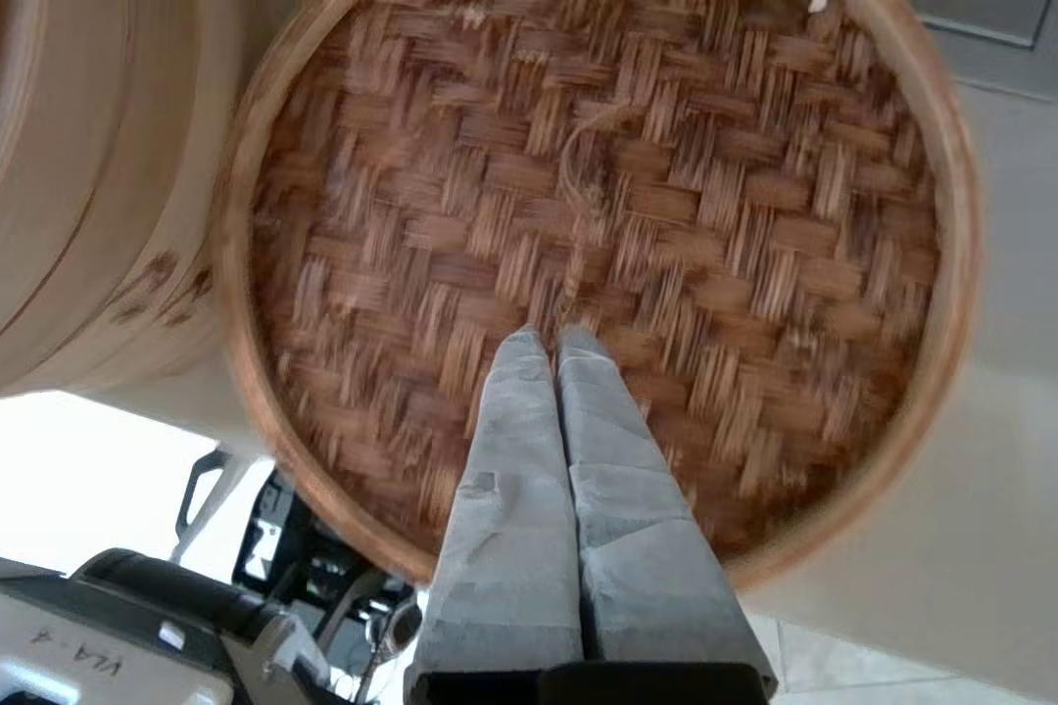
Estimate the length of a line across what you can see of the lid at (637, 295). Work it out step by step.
Real size ≈ 27.5 cm
Opposite edges: (217, 295), (974, 295)
Size in the image = 974 - 217 = 757 px
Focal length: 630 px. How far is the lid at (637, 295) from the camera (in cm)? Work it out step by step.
Distance = focal length * real size / size in the image = 630 * 27.5 / 757 = 22.9 cm
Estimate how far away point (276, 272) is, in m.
0.246
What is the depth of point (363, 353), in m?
0.242
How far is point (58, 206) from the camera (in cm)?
17.9
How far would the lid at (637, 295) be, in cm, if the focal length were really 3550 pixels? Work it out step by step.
Distance = focal length * real size / size in the image = 3550 * 27.5 / 757 = 129.0 cm
